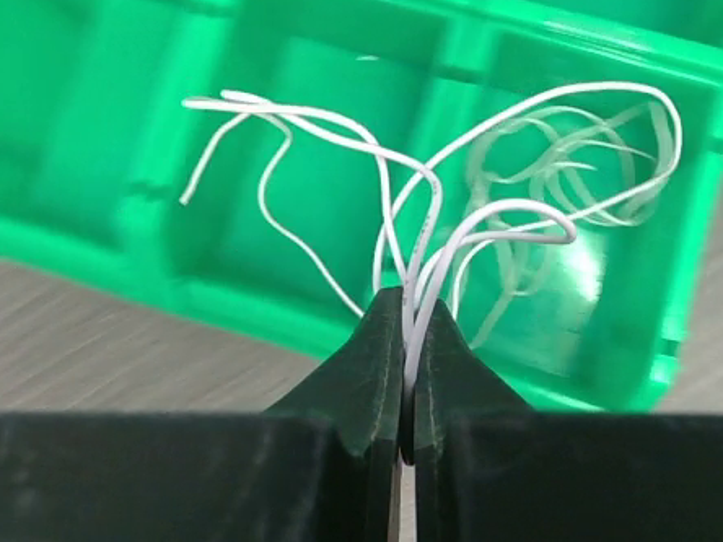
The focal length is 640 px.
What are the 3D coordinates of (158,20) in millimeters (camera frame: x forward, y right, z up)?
(383, -120, 150)

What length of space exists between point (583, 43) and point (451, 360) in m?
0.213

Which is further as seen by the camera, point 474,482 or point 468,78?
point 468,78

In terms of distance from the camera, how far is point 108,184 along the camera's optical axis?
381mm

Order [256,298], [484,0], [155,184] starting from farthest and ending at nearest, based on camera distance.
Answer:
[256,298]
[155,184]
[484,0]

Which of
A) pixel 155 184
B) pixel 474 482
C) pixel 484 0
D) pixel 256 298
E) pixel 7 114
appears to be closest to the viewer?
pixel 474 482

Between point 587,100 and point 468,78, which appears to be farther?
point 587,100

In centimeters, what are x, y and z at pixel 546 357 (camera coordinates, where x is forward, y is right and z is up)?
(33.5, 9.9, -4.6)

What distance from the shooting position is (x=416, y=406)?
89mm

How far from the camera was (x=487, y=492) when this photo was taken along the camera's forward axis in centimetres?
3.3

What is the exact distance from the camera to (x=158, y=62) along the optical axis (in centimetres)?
38.2

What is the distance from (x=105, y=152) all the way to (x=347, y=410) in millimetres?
344

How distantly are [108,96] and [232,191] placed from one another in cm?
10.2

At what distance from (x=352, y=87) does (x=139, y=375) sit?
0.202 m

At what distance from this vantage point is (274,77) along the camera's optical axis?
1.191 ft

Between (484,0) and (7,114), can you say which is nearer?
(484,0)

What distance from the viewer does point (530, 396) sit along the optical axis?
29.5cm

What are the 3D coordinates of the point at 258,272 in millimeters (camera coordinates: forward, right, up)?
(362, -57, -1)

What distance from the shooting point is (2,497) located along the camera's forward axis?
0.035 meters

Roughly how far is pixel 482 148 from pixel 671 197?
0.101 metres

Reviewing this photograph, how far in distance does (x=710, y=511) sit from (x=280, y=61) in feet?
1.191

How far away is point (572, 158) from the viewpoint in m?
0.335

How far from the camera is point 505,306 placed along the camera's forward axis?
0.339 meters
